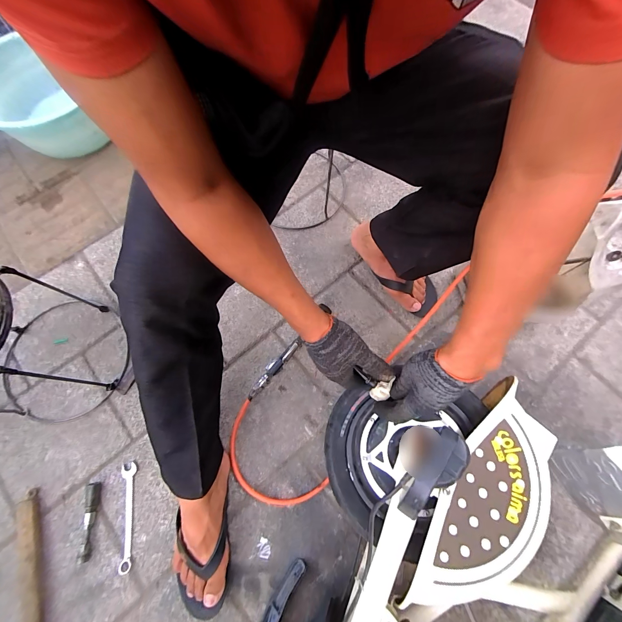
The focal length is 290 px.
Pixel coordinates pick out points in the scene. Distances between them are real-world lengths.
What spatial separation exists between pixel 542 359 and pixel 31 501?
1152 mm

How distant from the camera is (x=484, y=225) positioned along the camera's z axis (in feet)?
1.009

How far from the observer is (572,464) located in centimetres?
48.2

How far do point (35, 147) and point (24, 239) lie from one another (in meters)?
0.261

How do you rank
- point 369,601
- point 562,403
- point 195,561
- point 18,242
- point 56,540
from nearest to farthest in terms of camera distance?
point 369,601 → point 195,561 → point 56,540 → point 562,403 → point 18,242

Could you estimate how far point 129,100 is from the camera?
0.690 feet

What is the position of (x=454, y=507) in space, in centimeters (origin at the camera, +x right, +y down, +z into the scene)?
(19.7, 27.0, 40.0)

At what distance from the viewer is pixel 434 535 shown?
388 millimetres

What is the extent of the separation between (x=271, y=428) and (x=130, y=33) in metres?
0.628

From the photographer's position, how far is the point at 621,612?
396 millimetres

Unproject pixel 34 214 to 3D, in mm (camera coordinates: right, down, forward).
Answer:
(-757, -265, 798)

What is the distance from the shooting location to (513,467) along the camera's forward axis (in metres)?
0.416

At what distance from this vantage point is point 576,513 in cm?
59.6

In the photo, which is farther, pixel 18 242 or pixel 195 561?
pixel 18 242

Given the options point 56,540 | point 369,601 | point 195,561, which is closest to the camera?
point 369,601

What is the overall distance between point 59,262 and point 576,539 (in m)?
1.330

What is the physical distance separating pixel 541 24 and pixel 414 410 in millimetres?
400

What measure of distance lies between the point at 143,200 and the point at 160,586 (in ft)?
2.266

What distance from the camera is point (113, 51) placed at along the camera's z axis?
0.185 m

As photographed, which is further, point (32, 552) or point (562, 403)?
point (562, 403)

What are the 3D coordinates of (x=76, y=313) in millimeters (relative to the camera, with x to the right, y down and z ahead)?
(-572, 7, 710)

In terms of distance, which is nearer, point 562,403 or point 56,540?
point 56,540

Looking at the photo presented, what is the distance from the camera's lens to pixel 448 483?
1.308 feet
